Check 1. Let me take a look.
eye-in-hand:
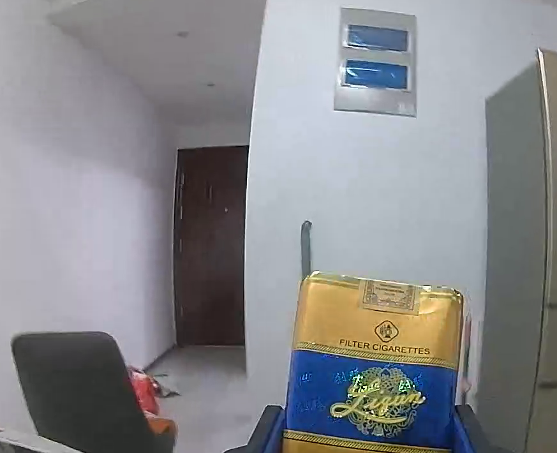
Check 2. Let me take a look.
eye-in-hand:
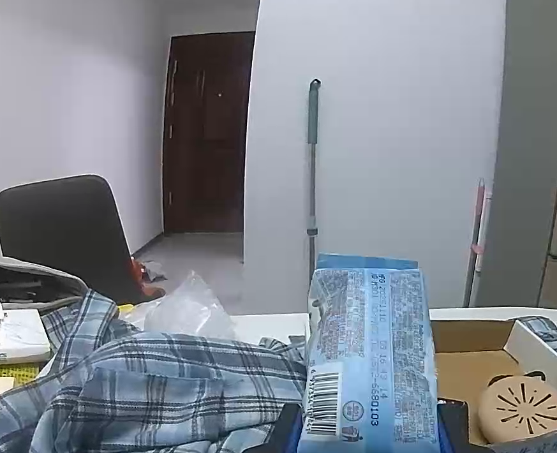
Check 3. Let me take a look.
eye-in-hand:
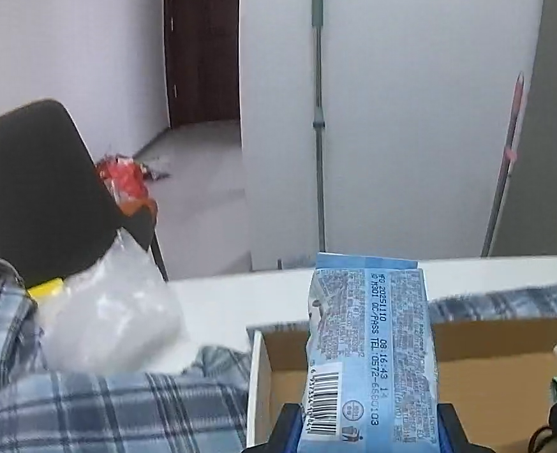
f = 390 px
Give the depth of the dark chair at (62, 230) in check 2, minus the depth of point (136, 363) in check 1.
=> -231 cm.
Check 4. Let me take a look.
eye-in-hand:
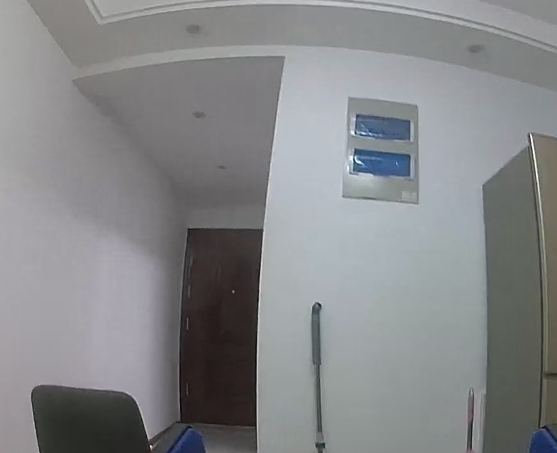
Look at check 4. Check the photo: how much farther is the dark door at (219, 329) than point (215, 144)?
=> 110 cm.
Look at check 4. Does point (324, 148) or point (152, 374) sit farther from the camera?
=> Point (152, 374).
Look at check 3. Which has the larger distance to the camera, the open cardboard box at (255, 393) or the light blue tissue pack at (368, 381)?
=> The open cardboard box.
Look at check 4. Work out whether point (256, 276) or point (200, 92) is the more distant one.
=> Point (256, 276).
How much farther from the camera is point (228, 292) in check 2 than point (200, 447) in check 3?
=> 246 cm.
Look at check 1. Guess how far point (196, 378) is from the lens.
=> 318 cm.
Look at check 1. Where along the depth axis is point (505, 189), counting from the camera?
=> 124 cm.
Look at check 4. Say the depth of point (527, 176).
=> 115 cm.
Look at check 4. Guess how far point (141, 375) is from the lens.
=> 313 cm.
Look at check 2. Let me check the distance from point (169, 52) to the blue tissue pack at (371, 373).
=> 444 cm.
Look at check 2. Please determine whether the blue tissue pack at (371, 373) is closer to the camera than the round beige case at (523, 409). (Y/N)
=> Y.
